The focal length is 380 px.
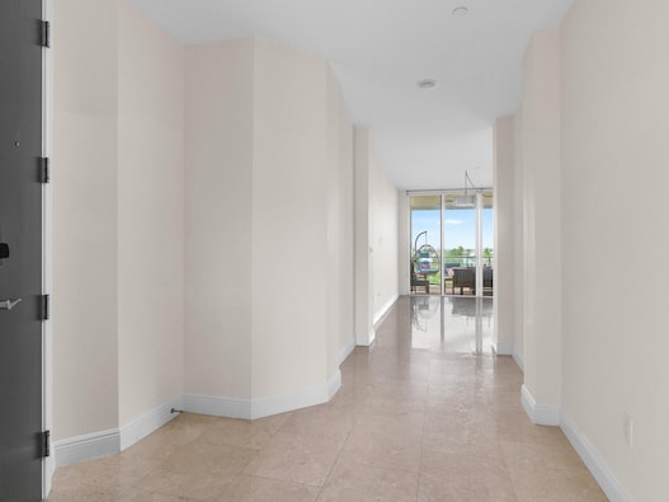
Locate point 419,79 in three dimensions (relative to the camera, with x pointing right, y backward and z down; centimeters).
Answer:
(78, -342, -157)

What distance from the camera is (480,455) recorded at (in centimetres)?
225

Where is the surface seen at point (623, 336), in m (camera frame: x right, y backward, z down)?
(1.34, -1.69, 0.39)

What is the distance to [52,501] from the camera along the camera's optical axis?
1.96 metres

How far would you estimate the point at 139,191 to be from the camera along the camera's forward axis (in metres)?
2.57

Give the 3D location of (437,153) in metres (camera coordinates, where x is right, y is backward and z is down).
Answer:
(1.67, -6.05, -1.58)

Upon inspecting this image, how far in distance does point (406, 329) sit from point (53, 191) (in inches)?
189

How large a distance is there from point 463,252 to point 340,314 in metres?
6.69

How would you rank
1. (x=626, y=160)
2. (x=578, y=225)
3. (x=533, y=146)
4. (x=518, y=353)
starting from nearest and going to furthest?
(x=626, y=160) → (x=578, y=225) → (x=533, y=146) → (x=518, y=353)

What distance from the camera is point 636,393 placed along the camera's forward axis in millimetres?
1583

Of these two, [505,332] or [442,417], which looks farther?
[505,332]

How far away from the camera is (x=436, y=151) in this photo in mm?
5973

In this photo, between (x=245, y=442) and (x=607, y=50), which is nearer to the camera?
(x=607, y=50)

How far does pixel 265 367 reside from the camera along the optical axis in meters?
2.89

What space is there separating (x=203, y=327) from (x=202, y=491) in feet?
3.88

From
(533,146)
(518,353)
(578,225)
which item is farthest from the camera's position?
(518,353)

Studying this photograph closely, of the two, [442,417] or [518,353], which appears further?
[518,353]

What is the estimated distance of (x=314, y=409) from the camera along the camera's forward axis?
9.75 feet

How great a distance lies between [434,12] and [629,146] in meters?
1.50

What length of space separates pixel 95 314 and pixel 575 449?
303cm

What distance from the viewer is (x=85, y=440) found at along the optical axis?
2328mm

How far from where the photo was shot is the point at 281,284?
2.94 m

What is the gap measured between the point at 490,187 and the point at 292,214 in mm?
7575
